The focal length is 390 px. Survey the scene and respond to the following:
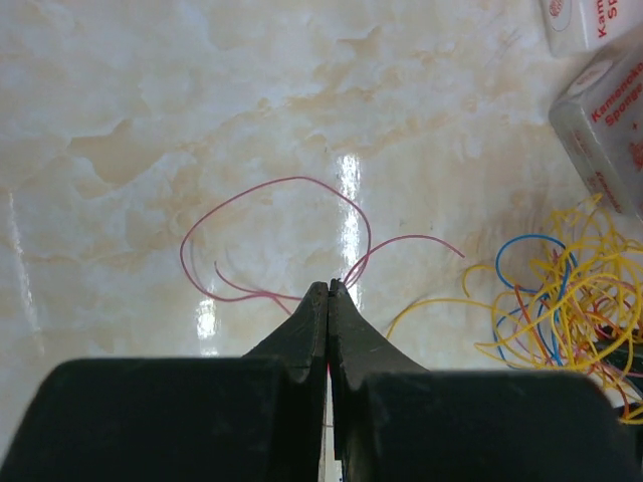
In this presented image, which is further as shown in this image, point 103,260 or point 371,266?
point 371,266

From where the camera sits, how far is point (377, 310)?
0.265 m

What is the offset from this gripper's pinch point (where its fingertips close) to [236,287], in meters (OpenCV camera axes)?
(-0.054, 0.008, 0.082)

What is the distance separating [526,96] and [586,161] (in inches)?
2.59

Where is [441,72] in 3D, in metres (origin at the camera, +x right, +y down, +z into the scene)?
(0.072, -0.106, 0.246)

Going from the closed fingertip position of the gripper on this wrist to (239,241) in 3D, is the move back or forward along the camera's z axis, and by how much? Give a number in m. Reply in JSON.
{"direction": "forward", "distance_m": 0.077}

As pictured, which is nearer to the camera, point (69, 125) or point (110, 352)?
point (69, 125)

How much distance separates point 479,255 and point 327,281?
118 mm

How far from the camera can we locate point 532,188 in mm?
288

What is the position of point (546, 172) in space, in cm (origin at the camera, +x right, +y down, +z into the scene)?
(16.3, -5.2, 28.9)

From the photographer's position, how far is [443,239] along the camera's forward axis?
27.2cm

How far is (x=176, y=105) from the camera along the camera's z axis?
20.1 cm

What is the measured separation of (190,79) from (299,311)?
0.150 metres

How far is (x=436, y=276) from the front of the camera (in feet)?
0.905

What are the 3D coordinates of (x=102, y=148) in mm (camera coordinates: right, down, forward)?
(-112, -47, 194)

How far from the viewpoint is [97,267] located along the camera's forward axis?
204 mm

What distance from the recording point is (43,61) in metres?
0.180

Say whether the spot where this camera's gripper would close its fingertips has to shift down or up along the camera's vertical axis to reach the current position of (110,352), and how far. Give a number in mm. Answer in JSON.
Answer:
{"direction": "down", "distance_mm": 42}

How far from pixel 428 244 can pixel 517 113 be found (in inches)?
4.36

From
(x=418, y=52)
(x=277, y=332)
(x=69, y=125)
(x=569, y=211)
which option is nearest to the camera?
(x=277, y=332)

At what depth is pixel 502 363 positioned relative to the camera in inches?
12.39

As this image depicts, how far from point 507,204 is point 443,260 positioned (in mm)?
64

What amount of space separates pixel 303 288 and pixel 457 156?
13.5cm

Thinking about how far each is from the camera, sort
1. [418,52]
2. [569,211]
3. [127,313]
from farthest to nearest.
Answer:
[569,211] → [418,52] → [127,313]

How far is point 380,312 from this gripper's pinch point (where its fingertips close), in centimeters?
12.6

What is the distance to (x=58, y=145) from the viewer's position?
188 mm

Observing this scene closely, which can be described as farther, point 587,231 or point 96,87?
point 587,231
